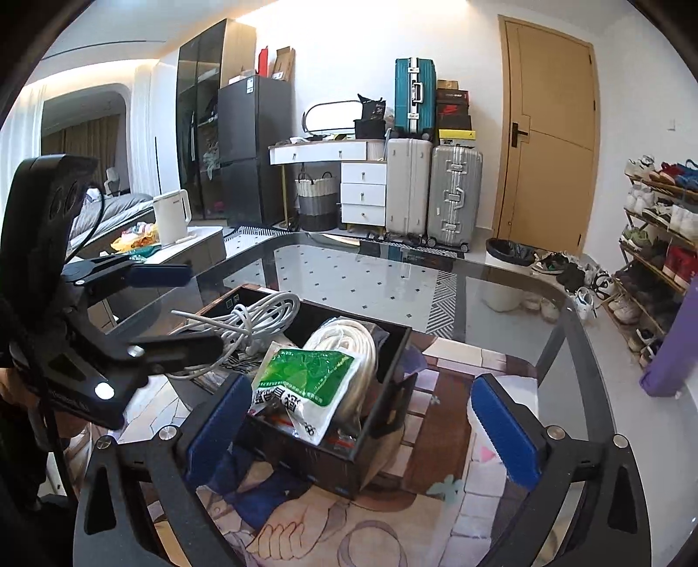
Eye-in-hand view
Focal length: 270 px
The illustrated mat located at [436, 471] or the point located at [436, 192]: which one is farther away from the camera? the point located at [436, 192]
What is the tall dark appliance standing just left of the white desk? It is a refrigerator.
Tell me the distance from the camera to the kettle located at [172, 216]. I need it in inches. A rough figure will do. 36 in
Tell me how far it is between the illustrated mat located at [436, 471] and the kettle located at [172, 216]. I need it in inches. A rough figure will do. 49 in
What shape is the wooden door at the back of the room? It is a tall rectangle.
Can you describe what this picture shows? A gripper is held over a glass table with a black box of white cables and a green and white packet on it, in a room with suitcases, a fridge, a desk and a shoe rack.
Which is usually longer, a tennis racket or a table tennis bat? A tennis racket
